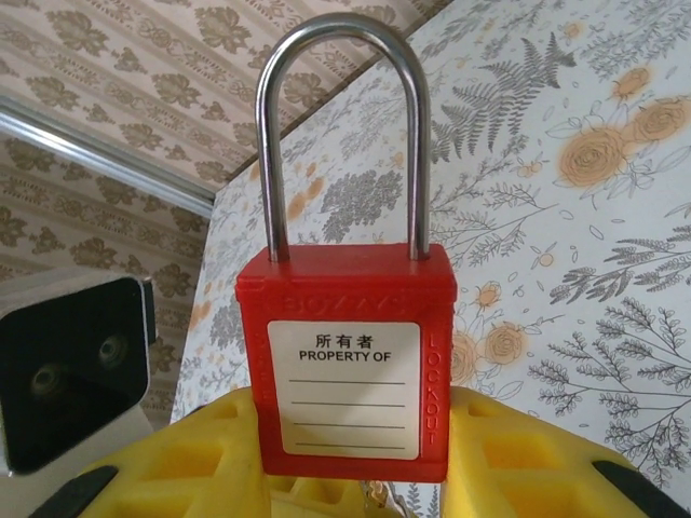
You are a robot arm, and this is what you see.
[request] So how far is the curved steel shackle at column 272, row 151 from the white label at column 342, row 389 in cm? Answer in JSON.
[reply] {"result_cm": 5}
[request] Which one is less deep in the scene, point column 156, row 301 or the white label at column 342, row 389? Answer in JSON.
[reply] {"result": "white label at column 342, row 389"}
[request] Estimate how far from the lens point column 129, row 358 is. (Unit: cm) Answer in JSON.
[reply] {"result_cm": 12}
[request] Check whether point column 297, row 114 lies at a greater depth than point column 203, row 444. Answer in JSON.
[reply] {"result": true}
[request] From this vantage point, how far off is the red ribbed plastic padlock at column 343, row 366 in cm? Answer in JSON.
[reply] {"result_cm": 8}
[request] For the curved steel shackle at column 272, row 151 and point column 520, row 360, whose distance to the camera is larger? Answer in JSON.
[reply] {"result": "point column 520, row 360"}
